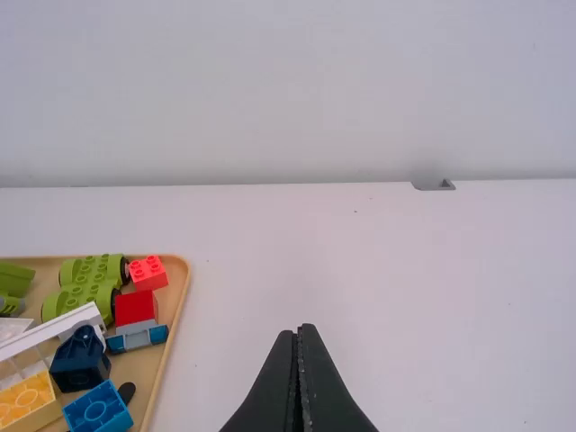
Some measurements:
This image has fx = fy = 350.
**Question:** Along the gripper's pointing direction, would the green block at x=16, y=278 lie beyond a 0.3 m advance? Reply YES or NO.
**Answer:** NO

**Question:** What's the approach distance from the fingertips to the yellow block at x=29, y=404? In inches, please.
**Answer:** 3.5

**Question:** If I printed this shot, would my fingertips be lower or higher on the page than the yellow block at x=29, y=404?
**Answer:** higher

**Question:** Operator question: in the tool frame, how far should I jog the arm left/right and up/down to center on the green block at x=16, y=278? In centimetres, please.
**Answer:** left: 27.2, down: 12.8

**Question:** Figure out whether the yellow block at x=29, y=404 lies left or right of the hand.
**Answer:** left

